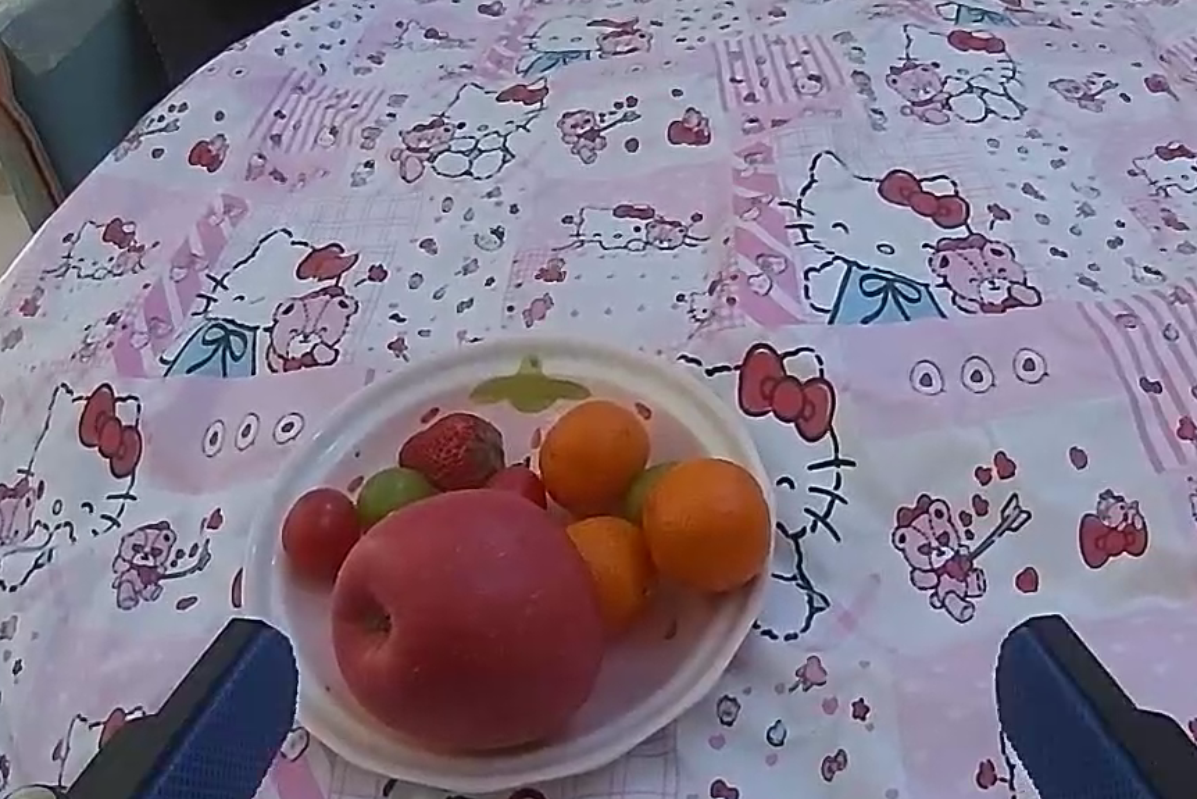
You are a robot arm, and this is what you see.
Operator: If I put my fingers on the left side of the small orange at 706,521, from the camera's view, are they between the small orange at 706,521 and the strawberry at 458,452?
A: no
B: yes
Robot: B: yes
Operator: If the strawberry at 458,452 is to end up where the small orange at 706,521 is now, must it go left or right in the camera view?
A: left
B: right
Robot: B: right
